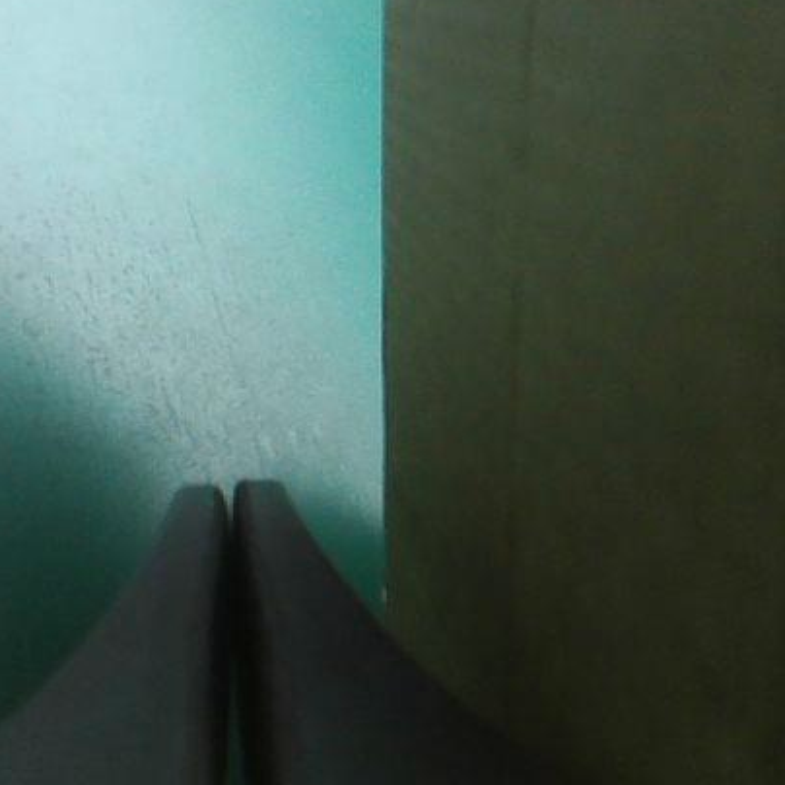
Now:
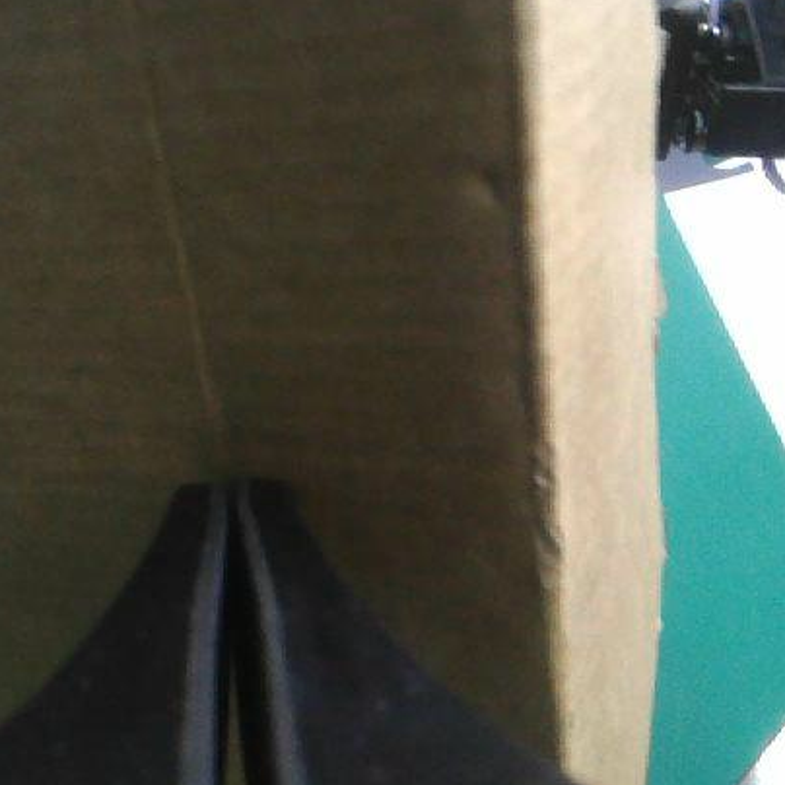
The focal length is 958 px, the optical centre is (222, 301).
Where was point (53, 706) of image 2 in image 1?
on the gripper
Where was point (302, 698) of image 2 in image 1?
on the gripper
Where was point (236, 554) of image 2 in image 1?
on the gripper
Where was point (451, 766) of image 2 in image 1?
on the gripper
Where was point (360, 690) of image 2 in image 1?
on the gripper
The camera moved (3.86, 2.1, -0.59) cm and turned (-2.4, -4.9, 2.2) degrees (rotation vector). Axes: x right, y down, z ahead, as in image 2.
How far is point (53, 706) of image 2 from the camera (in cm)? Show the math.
Same point in image 1: it moves with the camera, so can't triangulate
Depth by eye ≈ 7.2 cm
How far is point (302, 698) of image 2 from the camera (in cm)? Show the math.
Same point in image 1: it moves with the camera, so can't triangulate
Depth by eye ≈ 7.2 cm
